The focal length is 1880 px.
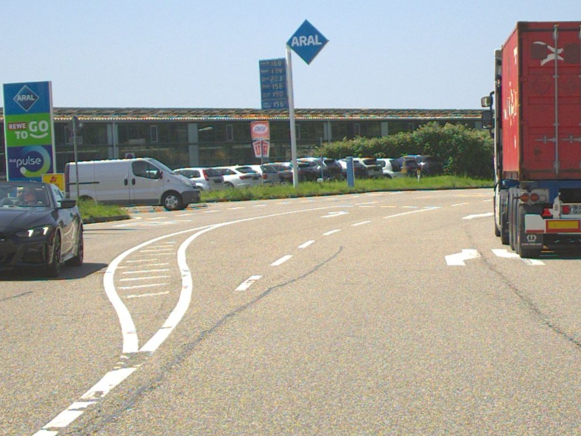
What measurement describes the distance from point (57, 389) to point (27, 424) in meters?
1.79

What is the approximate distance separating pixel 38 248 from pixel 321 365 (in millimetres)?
12671

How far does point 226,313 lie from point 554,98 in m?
11.3

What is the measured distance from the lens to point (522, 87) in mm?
35101

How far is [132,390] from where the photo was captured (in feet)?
43.1

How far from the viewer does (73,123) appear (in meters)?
52.6

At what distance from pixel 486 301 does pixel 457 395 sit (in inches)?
381

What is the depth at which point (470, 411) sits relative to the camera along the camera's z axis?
1199 cm

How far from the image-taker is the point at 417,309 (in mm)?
21027

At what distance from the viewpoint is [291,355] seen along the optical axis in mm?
15590

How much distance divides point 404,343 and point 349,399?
423 cm

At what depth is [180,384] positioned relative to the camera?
13559 millimetres

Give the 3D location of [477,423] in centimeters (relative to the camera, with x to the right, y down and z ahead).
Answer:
(114, 125, 1149)

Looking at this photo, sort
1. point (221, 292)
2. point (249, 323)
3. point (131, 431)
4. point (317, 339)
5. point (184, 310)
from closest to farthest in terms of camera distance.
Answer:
point (131, 431) < point (317, 339) < point (249, 323) < point (184, 310) < point (221, 292)

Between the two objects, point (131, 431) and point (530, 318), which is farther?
point (530, 318)

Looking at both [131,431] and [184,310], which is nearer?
[131,431]

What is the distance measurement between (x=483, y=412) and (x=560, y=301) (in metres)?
10.8

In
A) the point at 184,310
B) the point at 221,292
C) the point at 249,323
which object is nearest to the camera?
the point at 249,323

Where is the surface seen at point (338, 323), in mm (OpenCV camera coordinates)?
(485, 1048, 18887)

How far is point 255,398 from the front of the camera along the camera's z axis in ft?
41.5

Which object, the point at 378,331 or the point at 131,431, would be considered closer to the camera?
the point at 131,431

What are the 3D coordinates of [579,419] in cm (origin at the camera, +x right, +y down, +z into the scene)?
(179, 124, 1163)

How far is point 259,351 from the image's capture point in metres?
16.0
